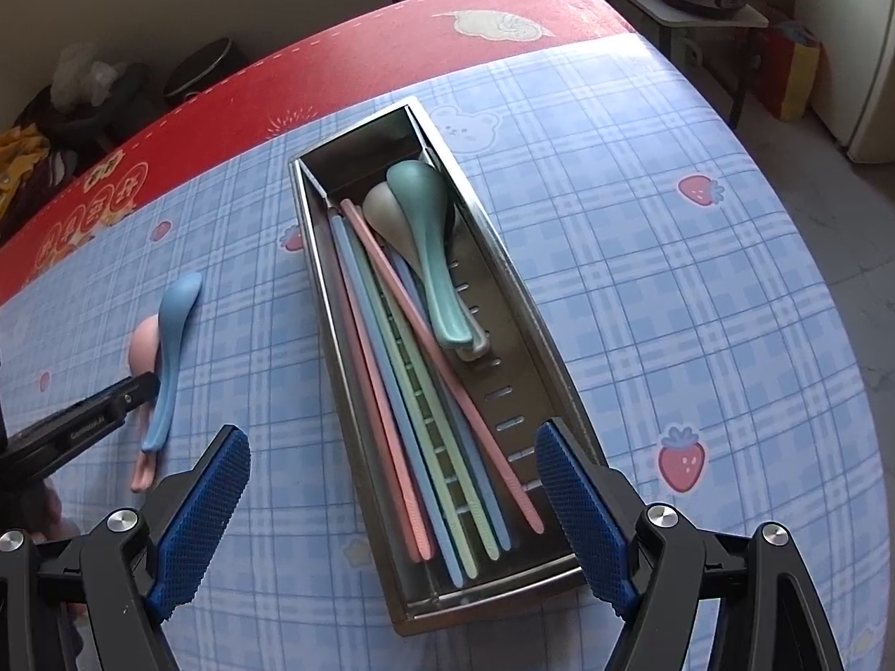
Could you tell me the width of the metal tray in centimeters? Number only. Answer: 9
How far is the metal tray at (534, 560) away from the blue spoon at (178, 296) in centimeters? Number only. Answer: 29
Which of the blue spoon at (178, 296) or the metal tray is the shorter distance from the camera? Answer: metal tray
